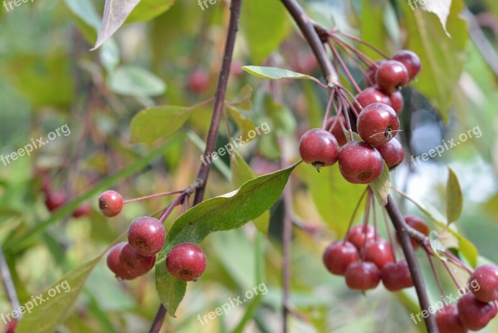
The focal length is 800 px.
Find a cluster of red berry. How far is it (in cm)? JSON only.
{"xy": [367, 125], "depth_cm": 24.9}
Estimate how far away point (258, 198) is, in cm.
26.5
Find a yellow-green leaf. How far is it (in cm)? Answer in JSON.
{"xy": [453, 197], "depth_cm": 29.9}
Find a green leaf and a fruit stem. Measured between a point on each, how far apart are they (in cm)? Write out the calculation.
Green leaf: at (214, 222), depth ≈ 26.2 cm
Fruit stem: at (152, 196), depth ≈ 25.9 cm
Offset across the image ≈ 2.2 cm
Depth offset = 26.2 − 25.9 = 0.3 cm
Straight-line distance = √(offset across the image² + depth offset²) = √(2.2² + 0.3²) = 2.2 cm
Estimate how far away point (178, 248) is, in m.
0.26
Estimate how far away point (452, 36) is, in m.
0.38
